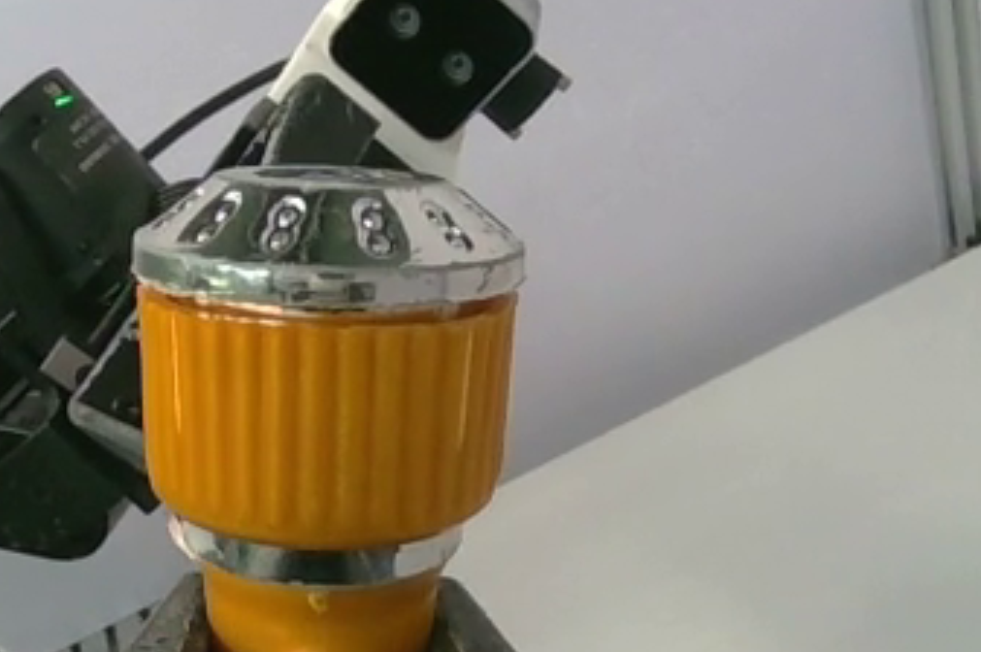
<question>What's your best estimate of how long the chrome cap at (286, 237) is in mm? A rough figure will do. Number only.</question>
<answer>36</answer>
